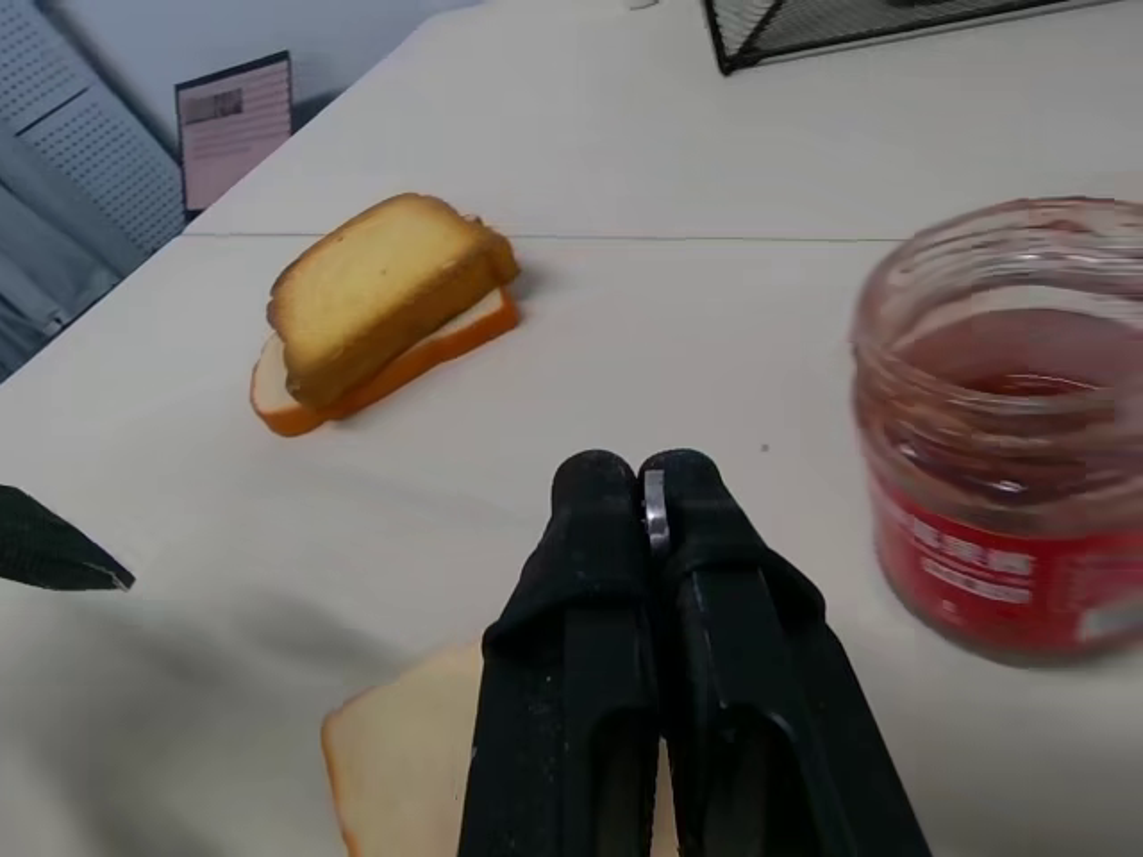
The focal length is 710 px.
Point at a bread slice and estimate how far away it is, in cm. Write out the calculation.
Location: (406, 266)
Edge pixels: (283, 352), (474, 220)
Size in pixels = √((474 - 283)² + (352 - 220)²) = 232 px
Real size ≈ 10.7 cm
Distance = focal length · real size / size in pixels = 710 · 10.7 / 232 = 32.7 cm
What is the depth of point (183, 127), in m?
1.18
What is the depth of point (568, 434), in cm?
25.4
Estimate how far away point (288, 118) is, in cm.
98.3
